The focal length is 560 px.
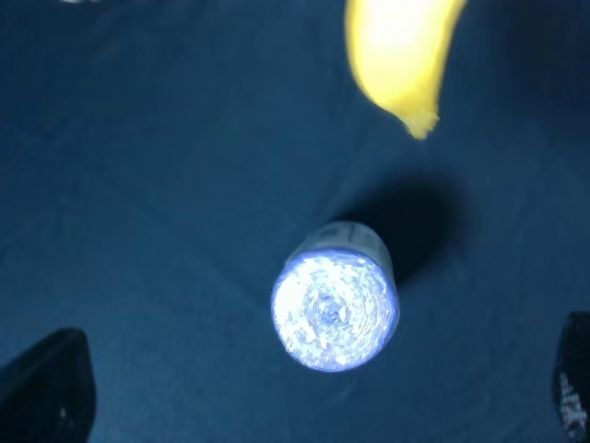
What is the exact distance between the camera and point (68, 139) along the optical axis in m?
0.405

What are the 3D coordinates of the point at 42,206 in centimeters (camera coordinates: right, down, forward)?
(-18.4, -0.9, 41.3)

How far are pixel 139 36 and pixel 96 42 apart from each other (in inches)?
1.27

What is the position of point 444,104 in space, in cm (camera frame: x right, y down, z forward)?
(9.7, -7.3, 36.4)

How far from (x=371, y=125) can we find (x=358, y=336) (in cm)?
15.2

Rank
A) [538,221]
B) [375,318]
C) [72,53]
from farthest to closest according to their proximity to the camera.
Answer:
[72,53], [538,221], [375,318]

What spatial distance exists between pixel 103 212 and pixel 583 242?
32.5cm

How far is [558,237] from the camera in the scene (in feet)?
1.193

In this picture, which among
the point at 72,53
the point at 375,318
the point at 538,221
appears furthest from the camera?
the point at 72,53

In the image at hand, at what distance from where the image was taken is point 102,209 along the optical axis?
40.6 cm

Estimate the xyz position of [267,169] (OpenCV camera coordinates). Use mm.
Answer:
(-18, -34, 386)

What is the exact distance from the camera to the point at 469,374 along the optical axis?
1.250 ft

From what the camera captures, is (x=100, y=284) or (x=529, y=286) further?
(x=100, y=284)

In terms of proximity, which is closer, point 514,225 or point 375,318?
point 375,318

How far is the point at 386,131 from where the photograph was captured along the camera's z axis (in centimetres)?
37.1

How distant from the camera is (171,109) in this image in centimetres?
39.1

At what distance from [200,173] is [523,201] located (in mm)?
216

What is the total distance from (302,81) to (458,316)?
0.617 feet

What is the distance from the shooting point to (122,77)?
0.393 meters

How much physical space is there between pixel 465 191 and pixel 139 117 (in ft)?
0.748

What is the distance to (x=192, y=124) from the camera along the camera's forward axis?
39.0cm

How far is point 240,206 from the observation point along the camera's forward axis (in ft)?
1.284

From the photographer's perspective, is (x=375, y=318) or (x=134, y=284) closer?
(x=375, y=318)
